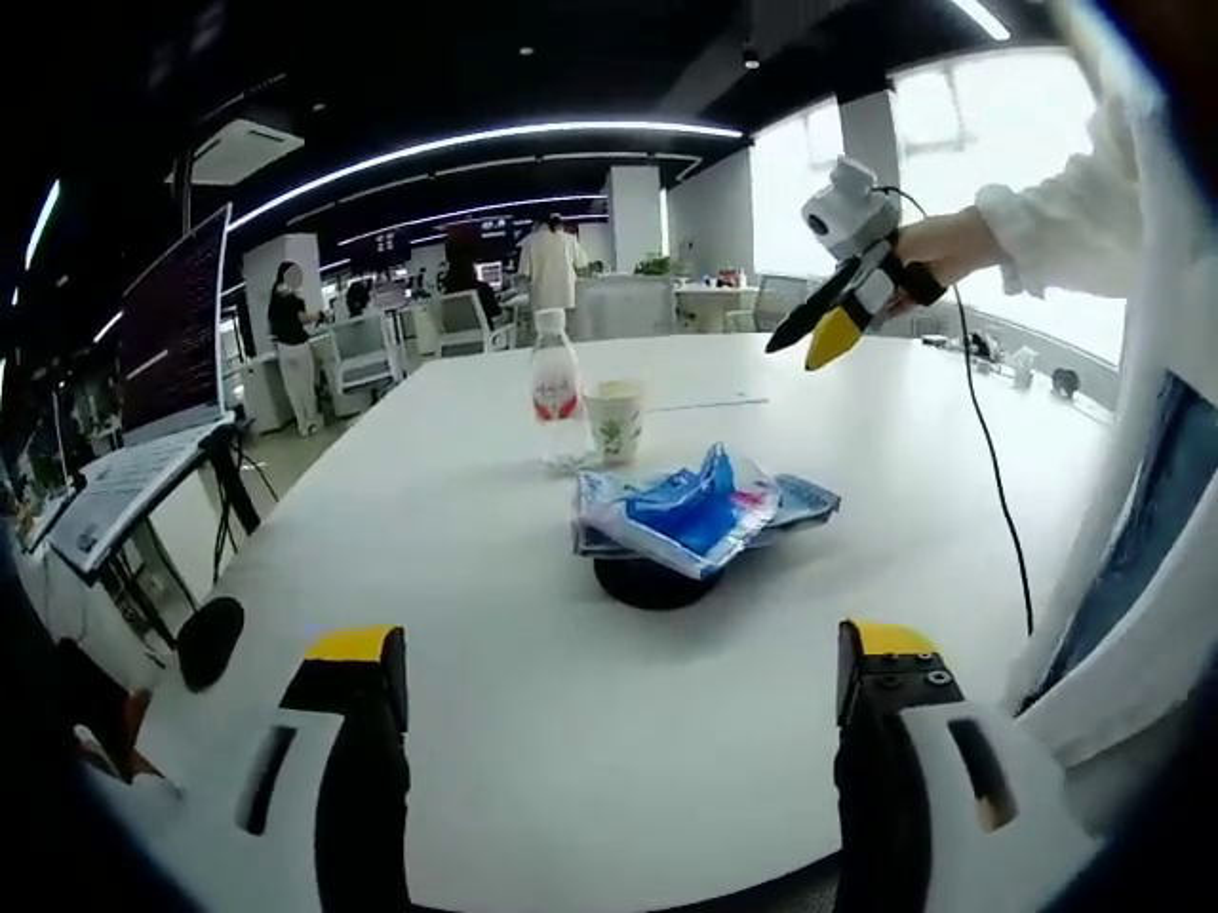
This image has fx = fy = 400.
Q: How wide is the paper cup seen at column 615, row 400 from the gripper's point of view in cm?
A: 5.4 cm
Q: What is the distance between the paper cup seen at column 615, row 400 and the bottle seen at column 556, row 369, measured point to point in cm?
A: 6.9 cm
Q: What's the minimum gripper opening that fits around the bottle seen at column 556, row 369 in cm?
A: 5.1 cm
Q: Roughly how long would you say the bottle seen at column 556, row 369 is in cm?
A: 17.5 cm
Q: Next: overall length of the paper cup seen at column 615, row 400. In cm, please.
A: 9.9 cm
